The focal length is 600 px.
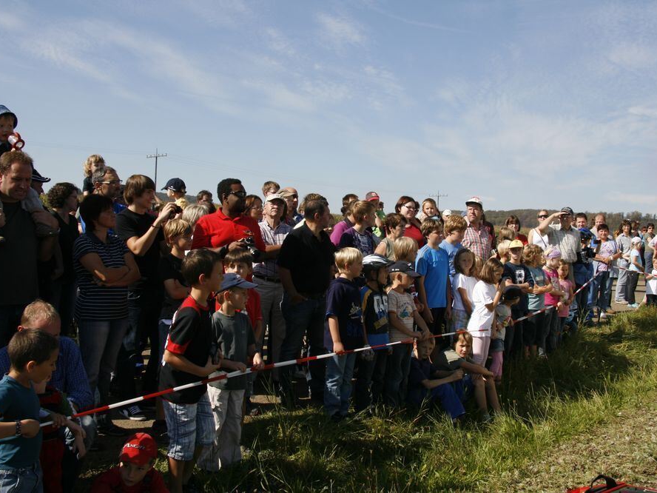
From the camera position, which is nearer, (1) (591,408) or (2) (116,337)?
(2) (116,337)

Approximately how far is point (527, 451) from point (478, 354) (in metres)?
1.54

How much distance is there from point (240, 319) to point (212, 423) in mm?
831

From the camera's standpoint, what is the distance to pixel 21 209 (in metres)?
4.65

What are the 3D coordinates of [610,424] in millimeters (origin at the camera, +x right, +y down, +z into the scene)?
(2915, 1843, 6184)

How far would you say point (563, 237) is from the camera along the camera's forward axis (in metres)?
10.6

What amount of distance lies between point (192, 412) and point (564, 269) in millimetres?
7168

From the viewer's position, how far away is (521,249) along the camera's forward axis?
833 cm

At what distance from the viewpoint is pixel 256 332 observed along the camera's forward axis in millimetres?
5496

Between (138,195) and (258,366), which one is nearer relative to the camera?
(258,366)

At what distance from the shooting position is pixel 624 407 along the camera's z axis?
22.0 ft

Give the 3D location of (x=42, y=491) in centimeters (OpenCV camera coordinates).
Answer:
(-163, 140, 346)

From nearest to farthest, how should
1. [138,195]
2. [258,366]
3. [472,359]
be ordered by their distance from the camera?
1. [258,366]
2. [138,195]
3. [472,359]

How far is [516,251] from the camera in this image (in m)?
8.28

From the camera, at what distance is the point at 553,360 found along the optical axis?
8551 millimetres

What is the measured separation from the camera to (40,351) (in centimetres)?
331

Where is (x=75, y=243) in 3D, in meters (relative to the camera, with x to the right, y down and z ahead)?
(-2.12, -0.03, 5.06)

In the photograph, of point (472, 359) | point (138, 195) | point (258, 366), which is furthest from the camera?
point (472, 359)

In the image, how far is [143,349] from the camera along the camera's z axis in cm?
764

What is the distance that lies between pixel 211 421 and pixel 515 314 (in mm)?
5245

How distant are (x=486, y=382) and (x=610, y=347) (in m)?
4.05

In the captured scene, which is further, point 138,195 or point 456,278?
point 456,278

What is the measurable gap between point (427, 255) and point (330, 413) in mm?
2508
